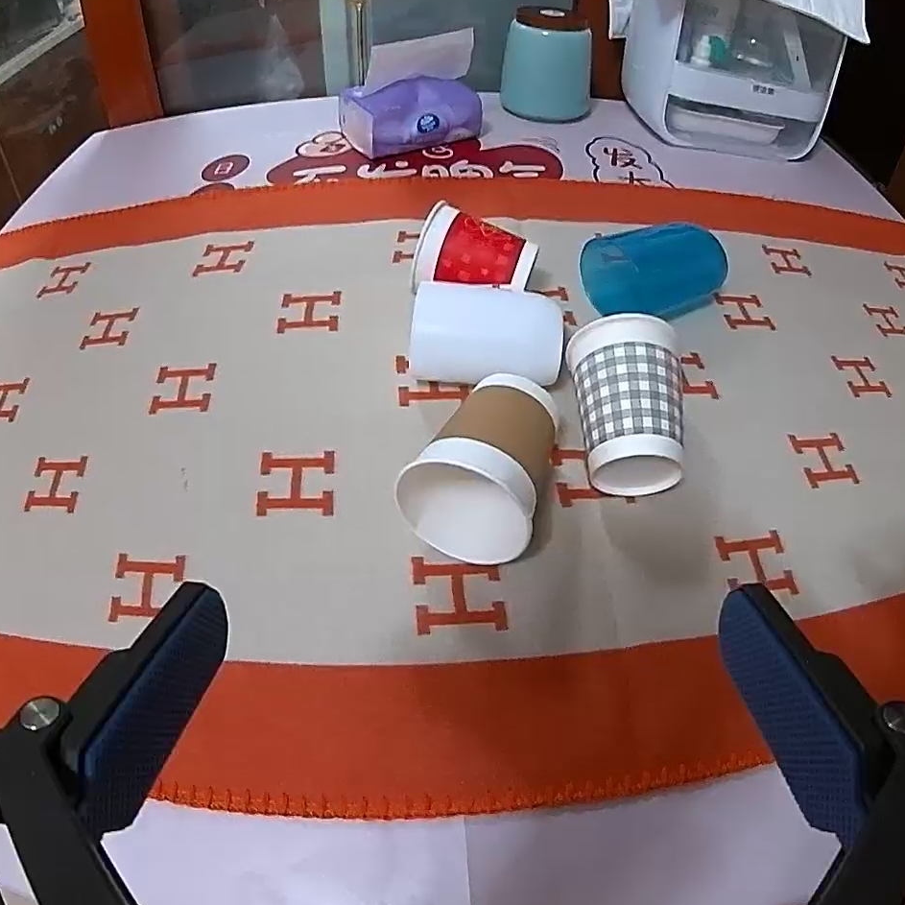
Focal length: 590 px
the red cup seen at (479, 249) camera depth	15.4 in
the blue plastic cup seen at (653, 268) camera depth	15.4 in
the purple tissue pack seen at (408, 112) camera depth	22.2 in
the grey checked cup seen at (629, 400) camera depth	12.2 in
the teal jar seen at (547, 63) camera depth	23.6 in
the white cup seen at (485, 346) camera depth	13.9 in
